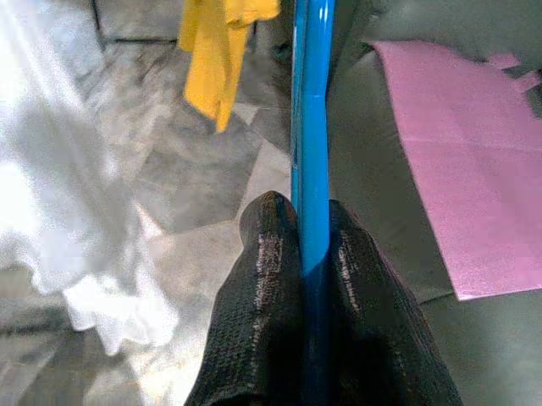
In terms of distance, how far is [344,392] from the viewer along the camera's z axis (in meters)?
0.06

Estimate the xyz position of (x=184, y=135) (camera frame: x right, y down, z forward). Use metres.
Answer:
(-0.248, -0.185, 0.999)

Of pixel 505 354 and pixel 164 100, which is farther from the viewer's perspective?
pixel 164 100

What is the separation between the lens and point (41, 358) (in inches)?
25.97

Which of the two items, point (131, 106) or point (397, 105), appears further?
point (131, 106)

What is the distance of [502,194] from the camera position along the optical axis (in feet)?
1.90

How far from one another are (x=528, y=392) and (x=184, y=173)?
810mm

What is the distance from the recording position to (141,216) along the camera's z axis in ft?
2.77

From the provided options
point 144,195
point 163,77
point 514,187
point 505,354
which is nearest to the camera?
point 505,354

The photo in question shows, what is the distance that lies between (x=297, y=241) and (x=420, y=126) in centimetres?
60.7

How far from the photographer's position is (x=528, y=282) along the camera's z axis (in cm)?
49.9

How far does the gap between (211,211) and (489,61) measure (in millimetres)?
751

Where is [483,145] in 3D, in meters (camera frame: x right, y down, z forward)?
(0.393, -0.098, 0.629)

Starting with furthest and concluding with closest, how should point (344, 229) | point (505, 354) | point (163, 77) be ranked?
1. point (163, 77)
2. point (505, 354)
3. point (344, 229)

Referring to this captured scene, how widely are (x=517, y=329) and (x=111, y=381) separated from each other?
0.69m

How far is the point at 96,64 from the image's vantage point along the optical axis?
108.4 centimetres

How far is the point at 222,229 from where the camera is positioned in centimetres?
87.2

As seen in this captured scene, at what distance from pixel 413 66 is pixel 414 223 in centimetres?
31.7

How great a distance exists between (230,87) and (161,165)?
282mm

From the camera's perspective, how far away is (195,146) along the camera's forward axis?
0.99 meters

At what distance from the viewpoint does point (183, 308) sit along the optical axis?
2.485 ft

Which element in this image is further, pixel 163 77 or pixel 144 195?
pixel 163 77

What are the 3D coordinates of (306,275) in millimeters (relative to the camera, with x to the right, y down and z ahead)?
(7, 15, 67)
